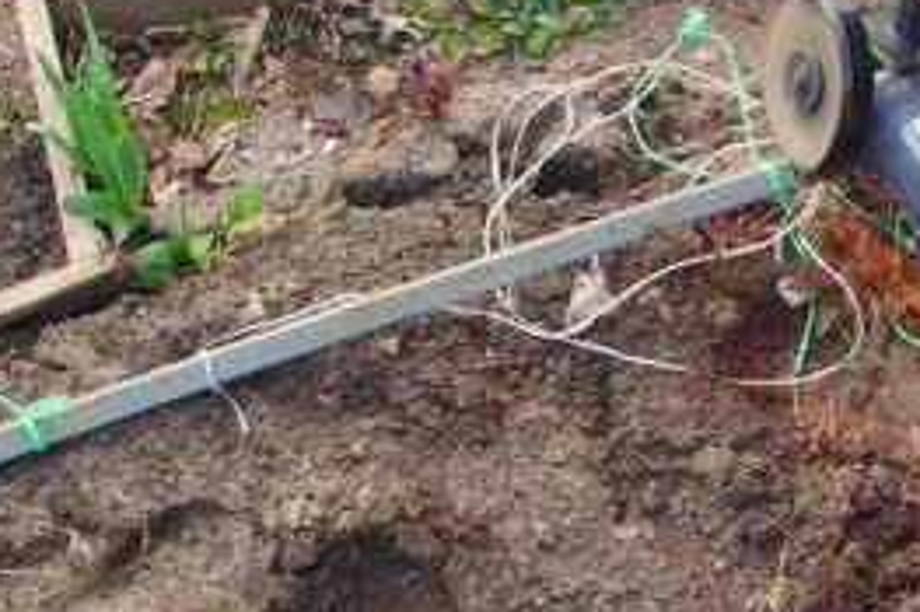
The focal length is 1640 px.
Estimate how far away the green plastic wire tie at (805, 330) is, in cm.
230.9
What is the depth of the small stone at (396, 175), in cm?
250.2
